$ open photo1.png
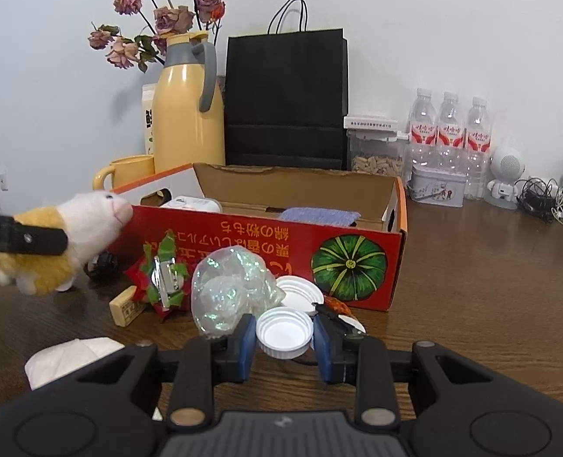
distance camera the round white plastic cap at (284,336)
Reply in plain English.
It's about 12.3 centimeters away.
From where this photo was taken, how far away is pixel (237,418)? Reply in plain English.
It's 5.4 centimeters away.
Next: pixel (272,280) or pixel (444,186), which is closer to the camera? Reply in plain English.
Pixel (272,280), it seems.
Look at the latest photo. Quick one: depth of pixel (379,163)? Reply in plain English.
I'd estimate 58.3 centimeters.
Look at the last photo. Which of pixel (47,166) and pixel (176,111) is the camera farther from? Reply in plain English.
Pixel (47,166), it's more distant.
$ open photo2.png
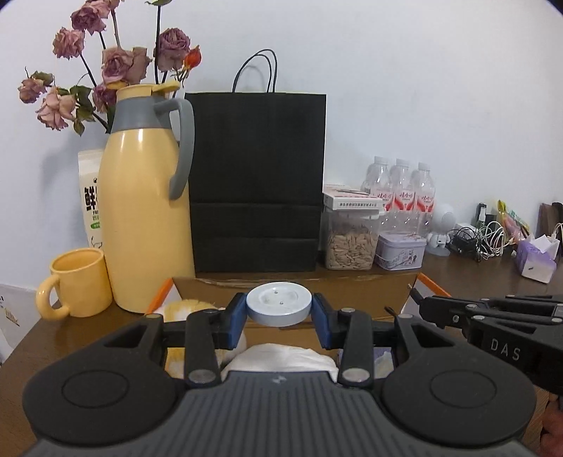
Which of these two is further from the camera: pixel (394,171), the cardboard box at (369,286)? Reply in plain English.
It would be pixel (394,171).
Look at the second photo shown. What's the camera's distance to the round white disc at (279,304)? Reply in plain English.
Around 13.2 centimeters.
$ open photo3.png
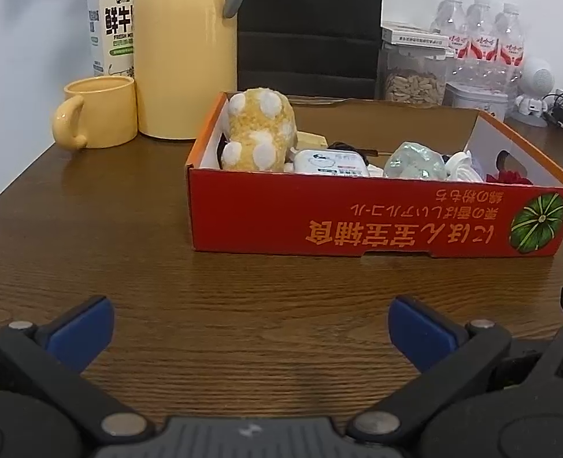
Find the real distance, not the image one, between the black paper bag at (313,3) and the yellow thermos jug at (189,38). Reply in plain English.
Close to 23.0 centimeters.
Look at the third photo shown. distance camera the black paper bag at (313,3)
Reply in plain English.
The depth is 59.3 centimeters.
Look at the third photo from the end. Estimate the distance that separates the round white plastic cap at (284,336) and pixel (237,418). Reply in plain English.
It comes to 7.0 centimeters.
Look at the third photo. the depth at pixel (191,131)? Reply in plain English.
It's 53.2 centimeters away.
